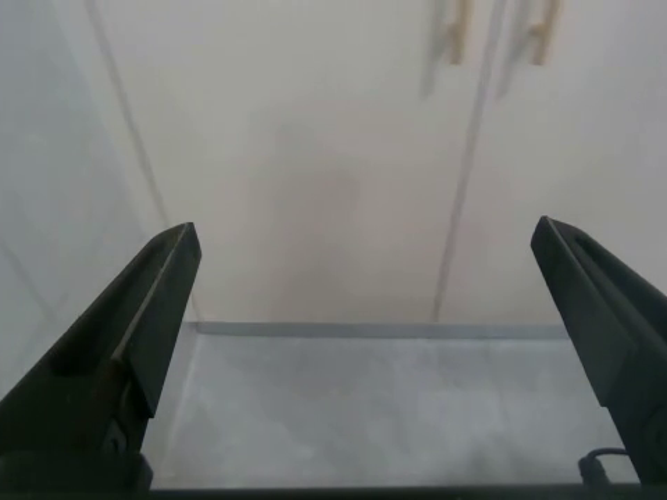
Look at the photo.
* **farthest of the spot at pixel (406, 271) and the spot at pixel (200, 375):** the spot at pixel (200, 375)
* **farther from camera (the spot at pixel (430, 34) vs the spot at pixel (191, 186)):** the spot at pixel (191, 186)
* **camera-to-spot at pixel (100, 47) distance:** 419 millimeters
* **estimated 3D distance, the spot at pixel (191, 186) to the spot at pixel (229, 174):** 51 millimeters
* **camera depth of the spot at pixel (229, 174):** 509 millimeters
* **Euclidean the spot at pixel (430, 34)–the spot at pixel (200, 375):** 597 millimeters
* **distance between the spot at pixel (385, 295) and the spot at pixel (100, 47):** 440 millimeters
